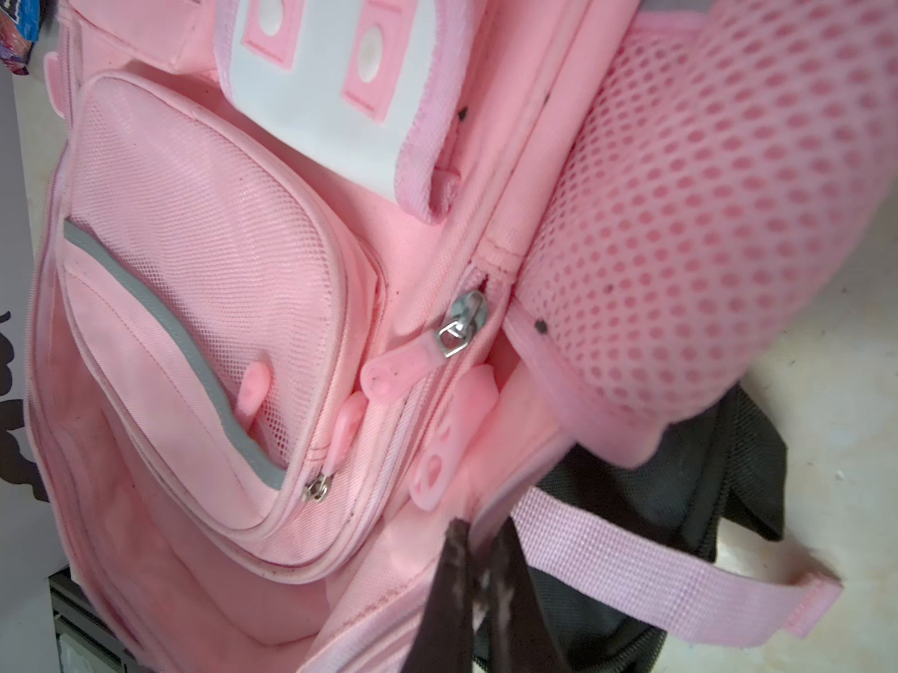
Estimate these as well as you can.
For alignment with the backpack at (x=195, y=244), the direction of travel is left.
